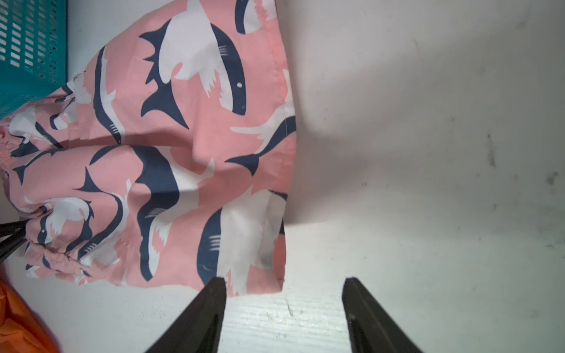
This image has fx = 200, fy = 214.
1. I'd like the distance from the camera to pixel (435,25). (Unit: metres) Use a full sentence.
The distance between the lens and pixel (435,25) is 0.153 metres.
2. I'd like to know which is nearer the camera: pixel (413,103) or pixel (174,13). Use a full sentence.
Looking at pixel (413,103) and pixel (174,13), what sits nearer the lens is pixel (413,103).
3. What's the depth of pixel (428,181) in this frame in metres? Use a full sentence.
The estimated depth of pixel (428,181) from the camera is 0.148 metres.
4. Tell me the distance between pixel (428,181) and pixel (174,13). (Unit: metres) Use a full sentence.
Measured in 3D, the distance from pixel (428,181) to pixel (174,13) is 0.255 metres.
5. Looking at this photo, would you say pixel (439,57) is nearer to the camera than pixel (81,183)? Return a boolean.
true
